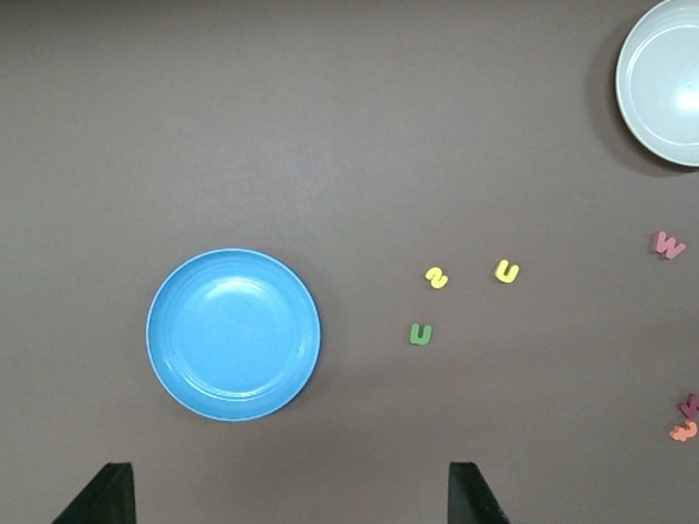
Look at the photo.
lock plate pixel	Not in frame
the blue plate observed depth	61.9 centimeters
